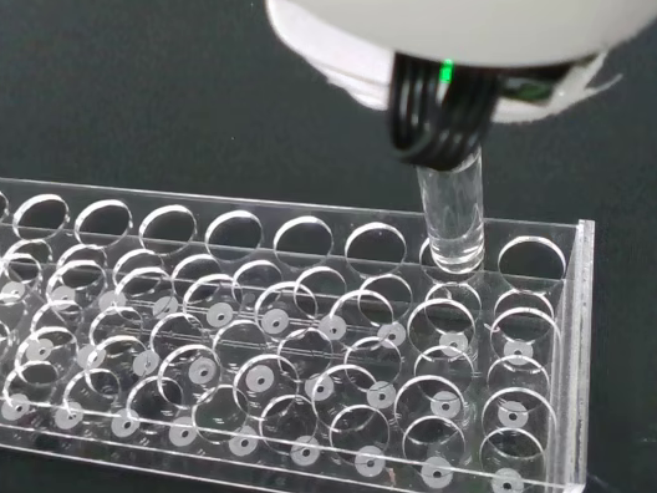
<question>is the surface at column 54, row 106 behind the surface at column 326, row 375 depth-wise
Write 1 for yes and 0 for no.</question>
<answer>1</answer>
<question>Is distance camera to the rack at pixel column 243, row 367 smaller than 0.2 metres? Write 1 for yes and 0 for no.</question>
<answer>0</answer>
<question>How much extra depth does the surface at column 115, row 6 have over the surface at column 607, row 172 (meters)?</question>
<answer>The surface at column 115, row 6 is more remote from the camera than the surface at column 607, row 172 by 0.107 metres.</answer>
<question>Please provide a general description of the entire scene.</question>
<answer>A clear plastic rack with rows of round holes rests on a dark surface. Above it, a white device with black gripping parts and a small green light holds a transparent tube over the rack near its right end.</answer>
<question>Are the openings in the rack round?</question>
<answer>Yes, they are round.</answer>
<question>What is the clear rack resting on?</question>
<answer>A dark surface.</answer>
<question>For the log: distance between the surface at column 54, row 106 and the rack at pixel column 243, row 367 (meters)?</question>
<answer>Measured in 3D, the distance from the surface at column 54, row 106 to the rack at pixel column 243, row 367 is 0.187 metres.</answer>
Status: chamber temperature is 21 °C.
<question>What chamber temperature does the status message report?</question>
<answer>21 °C.</answer>
